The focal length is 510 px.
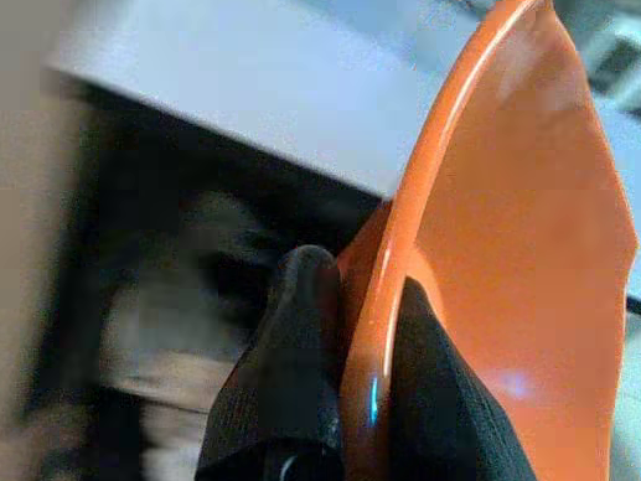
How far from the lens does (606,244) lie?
0.576ft

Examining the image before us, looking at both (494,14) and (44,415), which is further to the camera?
(44,415)

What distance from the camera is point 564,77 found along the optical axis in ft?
0.431

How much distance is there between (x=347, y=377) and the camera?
0.066 m

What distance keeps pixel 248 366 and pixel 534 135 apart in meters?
0.113

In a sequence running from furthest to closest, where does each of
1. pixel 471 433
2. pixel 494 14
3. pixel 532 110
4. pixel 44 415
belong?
pixel 44 415
pixel 532 110
pixel 494 14
pixel 471 433

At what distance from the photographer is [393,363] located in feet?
0.224

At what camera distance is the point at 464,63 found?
0.271ft

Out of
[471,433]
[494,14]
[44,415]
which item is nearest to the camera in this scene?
[471,433]

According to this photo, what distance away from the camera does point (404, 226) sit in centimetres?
7.3

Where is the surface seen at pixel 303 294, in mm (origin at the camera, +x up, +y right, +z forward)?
(-8, -3, 77)

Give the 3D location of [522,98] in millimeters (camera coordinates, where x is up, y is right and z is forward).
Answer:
(36, 51, 130)

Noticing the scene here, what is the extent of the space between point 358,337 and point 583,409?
0.505ft

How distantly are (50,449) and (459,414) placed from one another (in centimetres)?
89.9

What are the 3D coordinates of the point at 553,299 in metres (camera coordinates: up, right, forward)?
(-0.021, 0.083, 0.181)

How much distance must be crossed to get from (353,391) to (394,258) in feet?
0.064

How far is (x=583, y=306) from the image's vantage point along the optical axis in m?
0.183

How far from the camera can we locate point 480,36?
0.087 m

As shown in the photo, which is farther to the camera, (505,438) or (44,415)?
(44,415)

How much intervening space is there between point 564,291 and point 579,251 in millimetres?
16

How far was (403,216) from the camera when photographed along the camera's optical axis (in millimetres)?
73

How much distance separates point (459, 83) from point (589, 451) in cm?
15.9

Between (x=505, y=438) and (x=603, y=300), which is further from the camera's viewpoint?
(x=603, y=300)
